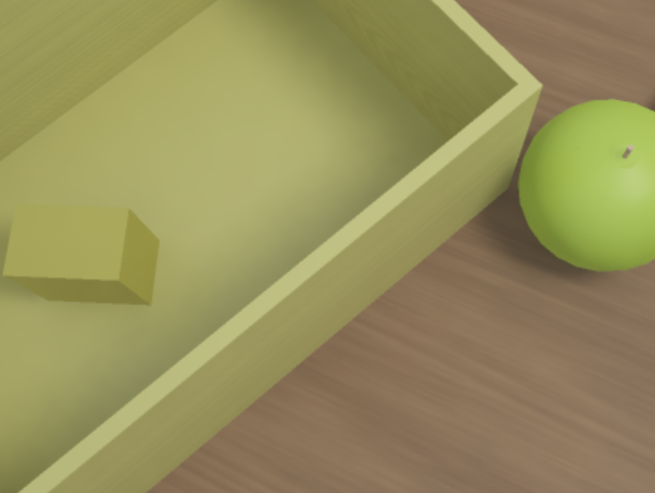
The depth of the block at (82, 254) is 0.402 metres.
The depth of pixel (355, 9) is 0.439 metres.
The depth of pixel (324, 121) is 0.469 metres.
The depth of pixel (170, 475) is 0.428 metres.
The depth of pixel (303, 29) is 0.486 metres.
